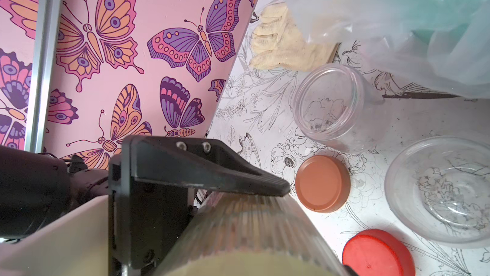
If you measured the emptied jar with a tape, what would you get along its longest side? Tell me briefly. I'd put the emptied jar at 12.8 centimetres.
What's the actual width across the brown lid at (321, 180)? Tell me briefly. About 8.3 centimetres.
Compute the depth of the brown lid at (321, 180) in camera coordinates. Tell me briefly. Somewhere near 30.8 centimetres.
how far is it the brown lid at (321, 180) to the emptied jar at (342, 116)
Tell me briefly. Looks like 12.3 centimetres.
